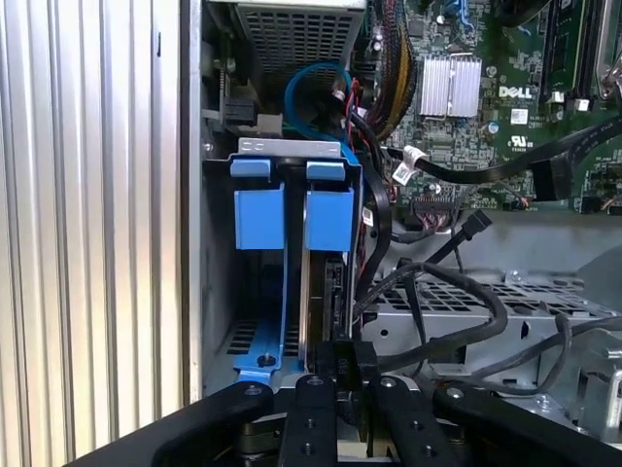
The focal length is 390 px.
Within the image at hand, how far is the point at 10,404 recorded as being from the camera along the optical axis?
0.332 meters

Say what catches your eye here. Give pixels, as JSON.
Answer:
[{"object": "perforated metal cage", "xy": [544, 300]}]

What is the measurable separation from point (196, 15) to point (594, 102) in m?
0.289

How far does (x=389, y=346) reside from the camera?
238mm

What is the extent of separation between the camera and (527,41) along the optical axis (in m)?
0.291

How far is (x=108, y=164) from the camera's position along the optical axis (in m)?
0.312

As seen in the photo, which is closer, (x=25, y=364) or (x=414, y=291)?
(x=414, y=291)

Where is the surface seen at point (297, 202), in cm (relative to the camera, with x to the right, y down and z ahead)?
(-0.6, -1.6, 18.2)

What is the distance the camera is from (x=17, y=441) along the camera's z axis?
0.335 metres

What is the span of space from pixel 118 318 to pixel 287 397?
26.7cm

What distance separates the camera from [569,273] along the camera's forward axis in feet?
1.089

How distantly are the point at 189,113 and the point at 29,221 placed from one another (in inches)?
9.96

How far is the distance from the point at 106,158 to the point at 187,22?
20.6 centimetres

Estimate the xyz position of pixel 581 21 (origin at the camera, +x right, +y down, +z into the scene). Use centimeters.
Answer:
(18.5, -14.8, 26.1)

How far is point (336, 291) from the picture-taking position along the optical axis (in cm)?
18.0

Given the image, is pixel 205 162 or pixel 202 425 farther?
pixel 205 162

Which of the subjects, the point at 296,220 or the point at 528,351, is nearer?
the point at 296,220

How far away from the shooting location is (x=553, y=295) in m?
0.292
